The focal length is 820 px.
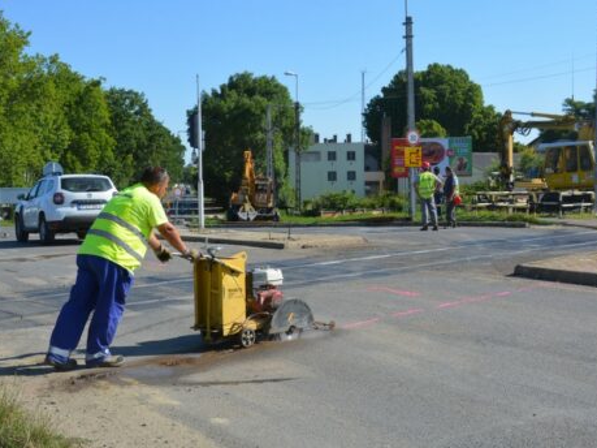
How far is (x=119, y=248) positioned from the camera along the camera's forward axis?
663cm

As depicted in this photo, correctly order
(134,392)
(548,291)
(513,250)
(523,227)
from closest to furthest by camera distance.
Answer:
(134,392) → (548,291) → (513,250) → (523,227)

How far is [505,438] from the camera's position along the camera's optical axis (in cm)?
486

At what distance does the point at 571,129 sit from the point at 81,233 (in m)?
24.9

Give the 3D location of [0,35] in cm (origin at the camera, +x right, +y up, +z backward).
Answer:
(-2031, 1282, -5586)

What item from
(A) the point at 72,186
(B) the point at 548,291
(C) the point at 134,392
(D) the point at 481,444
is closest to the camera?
(D) the point at 481,444

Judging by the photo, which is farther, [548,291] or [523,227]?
[523,227]

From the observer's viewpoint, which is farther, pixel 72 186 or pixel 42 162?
pixel 42 162

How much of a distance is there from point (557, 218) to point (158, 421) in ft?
76.7

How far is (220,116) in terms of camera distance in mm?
74768

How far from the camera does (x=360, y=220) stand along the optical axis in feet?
94.1

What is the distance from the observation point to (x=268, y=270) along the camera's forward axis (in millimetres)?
7692

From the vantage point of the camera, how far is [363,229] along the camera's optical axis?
23910mm

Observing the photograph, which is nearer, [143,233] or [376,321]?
[143,233]

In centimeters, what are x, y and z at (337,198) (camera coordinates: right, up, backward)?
(231, 150, -4883)

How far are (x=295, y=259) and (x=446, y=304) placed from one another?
5631 millimetres

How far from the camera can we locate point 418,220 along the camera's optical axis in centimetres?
2663

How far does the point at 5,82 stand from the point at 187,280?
48253 millimetres

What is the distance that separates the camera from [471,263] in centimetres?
1377

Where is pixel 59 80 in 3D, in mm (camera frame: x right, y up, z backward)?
(-19171, 11513, -65691)

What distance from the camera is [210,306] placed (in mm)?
7168

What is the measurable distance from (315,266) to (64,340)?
25.1 ft

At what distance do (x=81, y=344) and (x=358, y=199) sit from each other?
137ft
